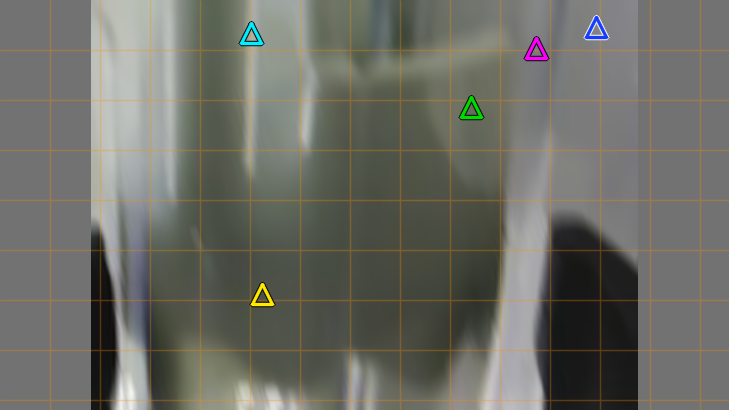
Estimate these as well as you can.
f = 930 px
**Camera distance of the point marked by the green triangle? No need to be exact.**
9 cm

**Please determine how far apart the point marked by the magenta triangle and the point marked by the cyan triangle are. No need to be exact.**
6 cm

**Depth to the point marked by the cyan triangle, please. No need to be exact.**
9 cm

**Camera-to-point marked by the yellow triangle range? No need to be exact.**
10 cm

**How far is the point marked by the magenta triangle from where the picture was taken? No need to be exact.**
13 cm

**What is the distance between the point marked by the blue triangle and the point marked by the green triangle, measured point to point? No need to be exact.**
4 cm

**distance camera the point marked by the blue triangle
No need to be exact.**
12 cm

